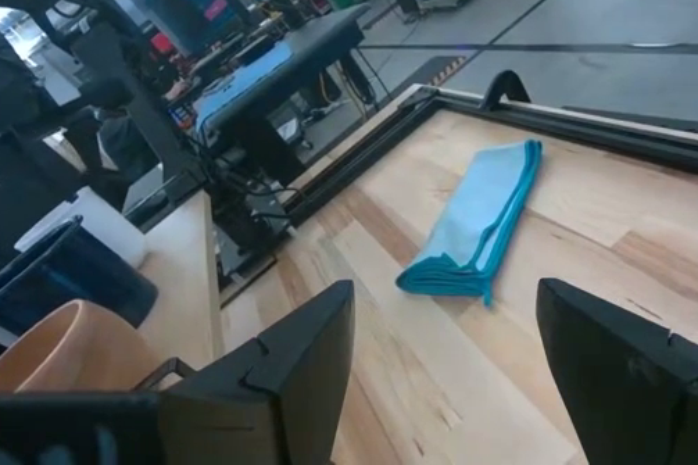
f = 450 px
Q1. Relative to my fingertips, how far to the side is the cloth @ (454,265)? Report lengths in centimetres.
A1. It's 4cm to the right.

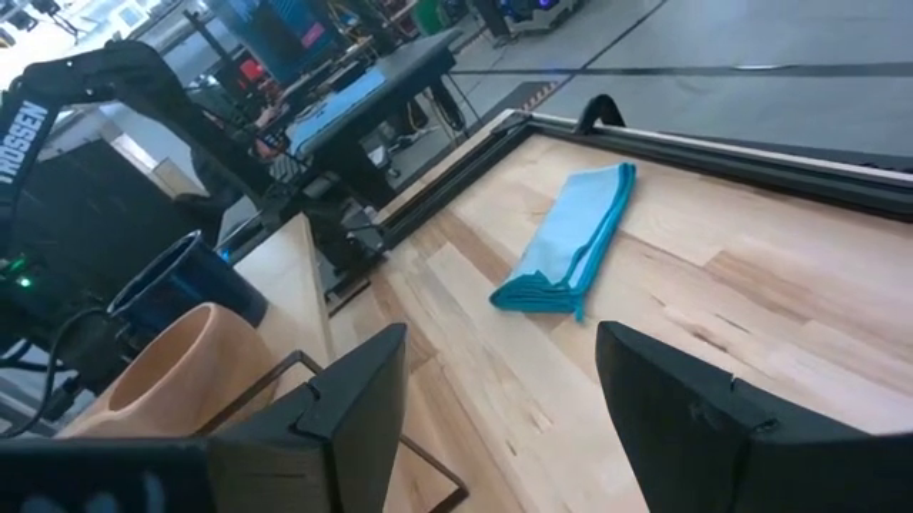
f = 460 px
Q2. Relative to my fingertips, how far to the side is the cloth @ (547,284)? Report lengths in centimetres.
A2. It's 7cm to the right.

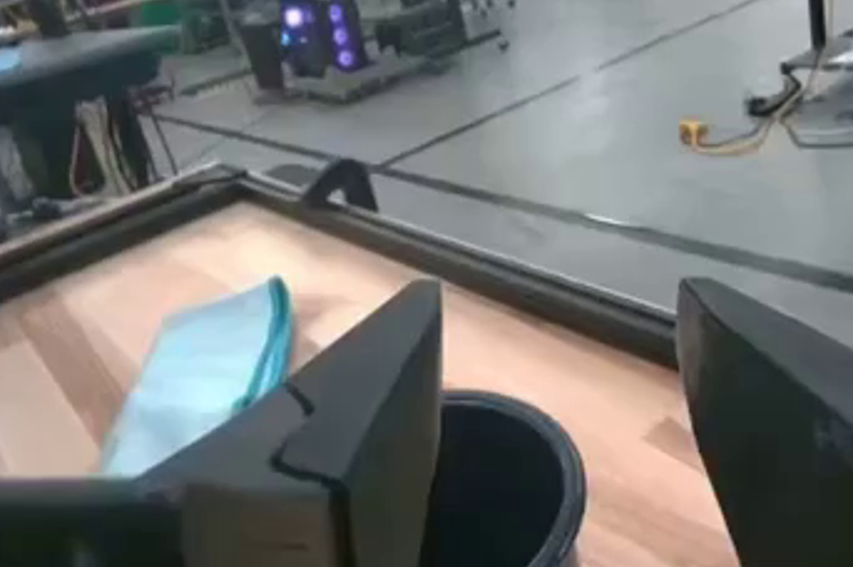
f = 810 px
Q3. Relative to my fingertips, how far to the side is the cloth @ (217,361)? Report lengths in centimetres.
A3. It's 17cm to the left.

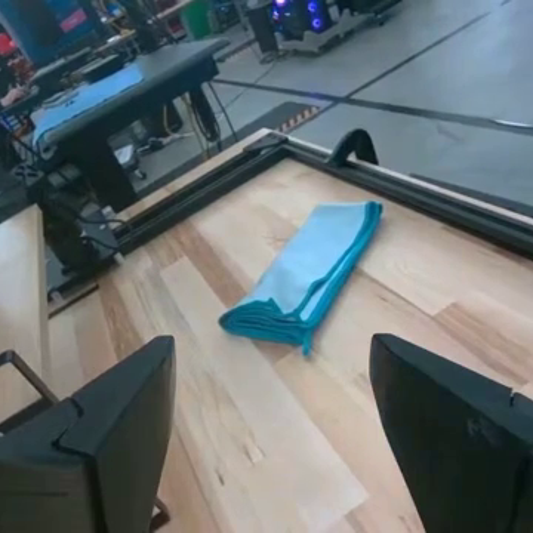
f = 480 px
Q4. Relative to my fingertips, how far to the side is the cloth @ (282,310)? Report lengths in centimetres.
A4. It's 4cm to the right.

